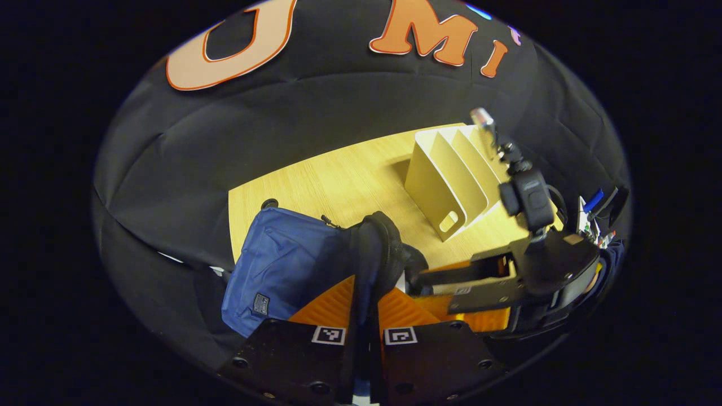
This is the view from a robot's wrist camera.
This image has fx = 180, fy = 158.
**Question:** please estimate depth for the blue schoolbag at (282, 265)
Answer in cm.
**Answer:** Somewhere near 29.4cm.

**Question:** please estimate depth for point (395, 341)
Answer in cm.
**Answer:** Somewhere near 5.7cm.

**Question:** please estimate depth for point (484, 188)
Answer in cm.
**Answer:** Somewhere near 41.5cm.

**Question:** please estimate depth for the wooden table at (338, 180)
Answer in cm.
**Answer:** Somewhere near 53.0cm.

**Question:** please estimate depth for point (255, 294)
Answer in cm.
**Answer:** Somewhere near 25.0cm.

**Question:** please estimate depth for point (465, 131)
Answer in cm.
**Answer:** Somewhere near 42.6cm.

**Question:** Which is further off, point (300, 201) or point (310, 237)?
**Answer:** Point (300, 201), it's more distant.

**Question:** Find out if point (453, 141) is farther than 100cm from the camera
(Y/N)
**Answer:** N

